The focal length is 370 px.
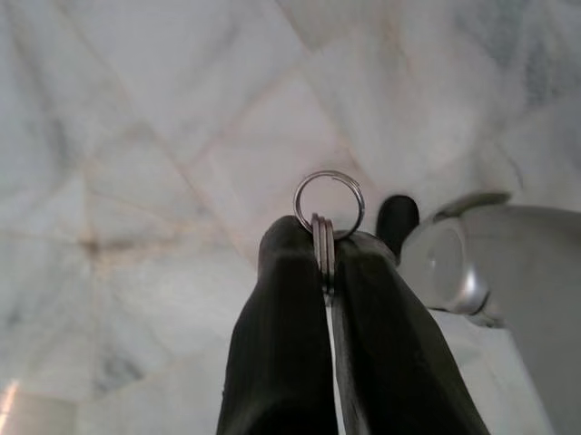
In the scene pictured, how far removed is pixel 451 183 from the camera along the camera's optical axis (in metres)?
0.623

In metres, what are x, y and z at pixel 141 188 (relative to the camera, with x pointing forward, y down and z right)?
(0.663, -0.048, -0.276)

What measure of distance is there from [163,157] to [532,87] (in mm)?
638

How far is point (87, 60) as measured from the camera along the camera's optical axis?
0.635m

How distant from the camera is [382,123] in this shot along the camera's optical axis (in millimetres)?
616

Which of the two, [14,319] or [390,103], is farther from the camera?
[14,319]

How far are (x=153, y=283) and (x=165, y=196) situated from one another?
16.6cm

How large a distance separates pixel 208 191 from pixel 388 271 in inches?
23.78

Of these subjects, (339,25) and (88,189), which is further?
(88,189)

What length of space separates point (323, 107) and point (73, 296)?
0.589 metres

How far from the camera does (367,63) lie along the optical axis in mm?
601

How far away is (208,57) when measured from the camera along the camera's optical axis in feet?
2.018

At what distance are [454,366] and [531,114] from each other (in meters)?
0.682

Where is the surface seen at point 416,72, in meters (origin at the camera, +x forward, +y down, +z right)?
(0.601, -0.235, 0.206)

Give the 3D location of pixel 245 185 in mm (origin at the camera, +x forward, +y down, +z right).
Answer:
(643, -52, -83)

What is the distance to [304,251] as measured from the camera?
78 millimetres

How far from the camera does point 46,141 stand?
66.3 centimetres

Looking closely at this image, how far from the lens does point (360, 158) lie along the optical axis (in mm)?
627

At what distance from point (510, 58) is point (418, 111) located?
0.556 feet

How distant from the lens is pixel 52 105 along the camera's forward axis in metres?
0.652
